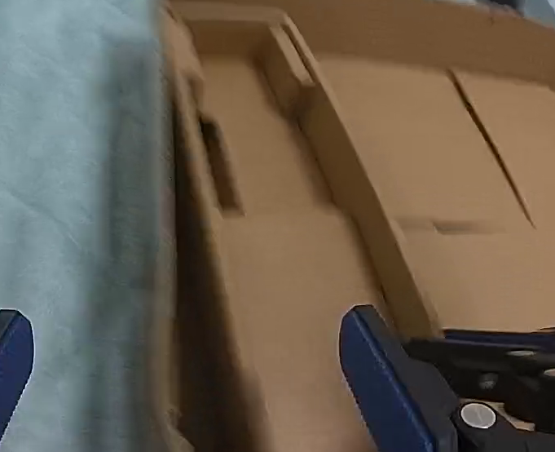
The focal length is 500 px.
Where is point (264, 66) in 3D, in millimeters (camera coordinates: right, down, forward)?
(-6, -93, 284)

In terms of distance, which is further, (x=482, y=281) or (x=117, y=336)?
(x=482, y=281)

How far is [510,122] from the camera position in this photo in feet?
1.271

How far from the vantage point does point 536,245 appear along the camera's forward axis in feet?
1.016

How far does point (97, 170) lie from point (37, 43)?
0.456 ft

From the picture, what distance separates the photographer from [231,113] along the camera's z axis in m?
0.256

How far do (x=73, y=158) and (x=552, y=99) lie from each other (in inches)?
17.08

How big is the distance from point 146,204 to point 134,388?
3.92 inches

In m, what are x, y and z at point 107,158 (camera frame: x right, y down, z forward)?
(-0.093, -0.037, 0.264)

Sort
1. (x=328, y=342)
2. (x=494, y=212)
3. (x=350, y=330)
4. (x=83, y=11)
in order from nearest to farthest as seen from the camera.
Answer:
(x=350, y=330), (x=328, y=342), (x=494, y=212), (x=83, y=11)

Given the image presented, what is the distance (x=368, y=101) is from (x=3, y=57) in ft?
0.867

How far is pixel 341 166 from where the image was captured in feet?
0.776

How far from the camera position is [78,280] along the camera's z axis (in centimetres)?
21.5

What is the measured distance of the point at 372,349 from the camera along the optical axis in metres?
0.098

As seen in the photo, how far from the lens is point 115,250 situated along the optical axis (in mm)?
230

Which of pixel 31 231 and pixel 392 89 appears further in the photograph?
pixel 392 89

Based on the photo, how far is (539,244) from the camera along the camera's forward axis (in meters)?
0.311

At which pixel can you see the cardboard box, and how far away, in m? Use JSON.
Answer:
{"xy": [381, 135], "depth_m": 0.334}
